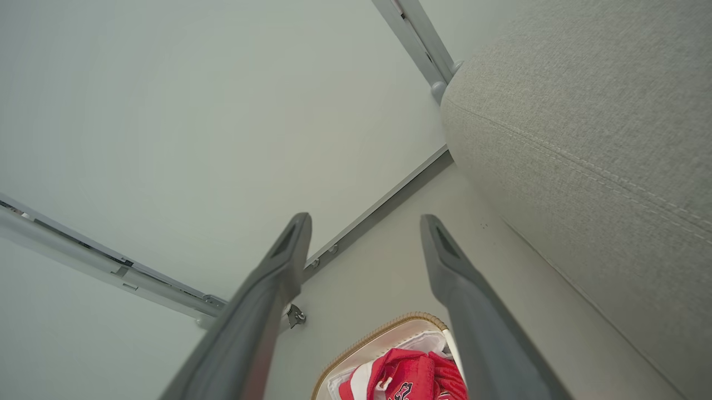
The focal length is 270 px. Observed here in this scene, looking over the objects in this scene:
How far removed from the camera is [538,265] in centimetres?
52.4

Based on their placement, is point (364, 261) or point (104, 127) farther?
point (364, 261)

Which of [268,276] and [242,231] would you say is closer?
[268,276]

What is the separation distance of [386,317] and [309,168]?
46.5 centimetres

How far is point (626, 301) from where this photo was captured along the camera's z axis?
0.22 m

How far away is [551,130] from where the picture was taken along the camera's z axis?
245 mm

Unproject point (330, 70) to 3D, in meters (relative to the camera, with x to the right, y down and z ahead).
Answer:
(-0.067, -0.367, 0.656)

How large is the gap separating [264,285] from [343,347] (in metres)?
0.75

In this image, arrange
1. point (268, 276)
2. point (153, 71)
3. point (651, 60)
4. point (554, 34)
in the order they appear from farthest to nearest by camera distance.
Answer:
point (153, 71) → point (554, 34) → point (651, 60) → point (268, 276)

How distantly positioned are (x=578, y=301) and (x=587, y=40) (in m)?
0.40

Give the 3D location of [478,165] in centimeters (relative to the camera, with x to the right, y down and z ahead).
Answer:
(17.0, -7.7, 37.8)

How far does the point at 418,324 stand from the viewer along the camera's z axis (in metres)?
0.47

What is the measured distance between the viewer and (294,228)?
0.329ft

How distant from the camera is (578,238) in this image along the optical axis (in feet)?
0.78

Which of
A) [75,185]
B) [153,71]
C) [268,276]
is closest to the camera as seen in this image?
[268,276]

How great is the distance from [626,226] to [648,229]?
1.5 centimetres

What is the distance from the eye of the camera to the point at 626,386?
349mm

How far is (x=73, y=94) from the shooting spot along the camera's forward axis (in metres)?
0.57

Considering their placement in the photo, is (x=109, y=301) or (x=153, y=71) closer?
(x=153, y=71)

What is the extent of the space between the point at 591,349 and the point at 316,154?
714 millimetres

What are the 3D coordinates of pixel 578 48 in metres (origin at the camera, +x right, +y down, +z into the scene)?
(0.211, -0.166, 0.247)

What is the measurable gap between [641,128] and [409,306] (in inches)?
22.63

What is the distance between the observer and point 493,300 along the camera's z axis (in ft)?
0.23
